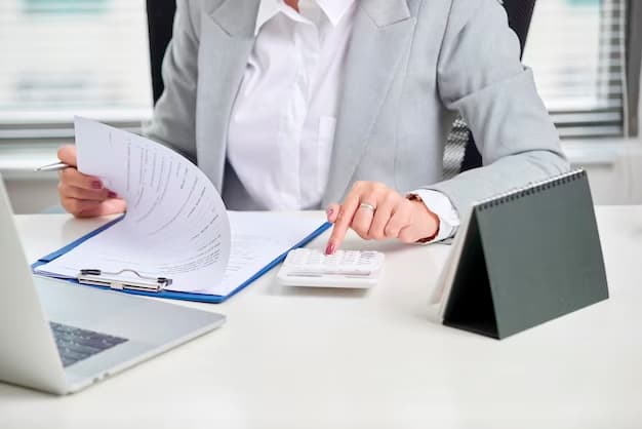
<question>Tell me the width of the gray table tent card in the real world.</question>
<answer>approximately 0.19 m</answer>
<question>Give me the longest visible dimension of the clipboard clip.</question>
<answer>approximately 0.10 m</answer>
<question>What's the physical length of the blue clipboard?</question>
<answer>approximately 0.31 m</answer>
